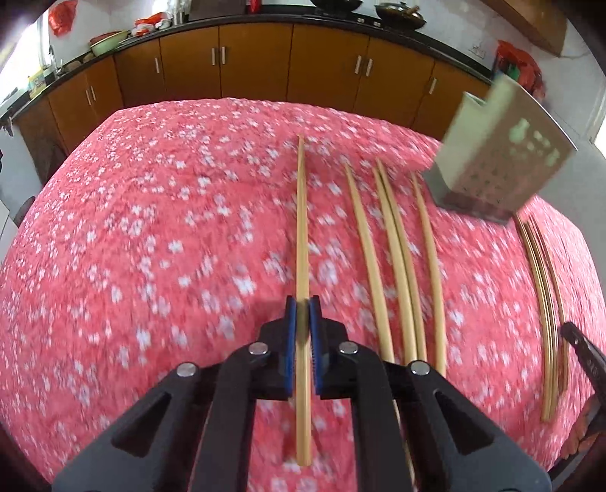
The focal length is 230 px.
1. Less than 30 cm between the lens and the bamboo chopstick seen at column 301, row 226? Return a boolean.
True
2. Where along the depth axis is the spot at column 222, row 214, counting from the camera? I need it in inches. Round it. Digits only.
6
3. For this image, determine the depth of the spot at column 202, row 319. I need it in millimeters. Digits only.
121
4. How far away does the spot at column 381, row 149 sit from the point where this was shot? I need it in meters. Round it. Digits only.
0.24
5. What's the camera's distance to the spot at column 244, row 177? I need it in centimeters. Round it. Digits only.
19
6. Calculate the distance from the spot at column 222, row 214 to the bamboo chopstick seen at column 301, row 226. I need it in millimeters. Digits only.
59
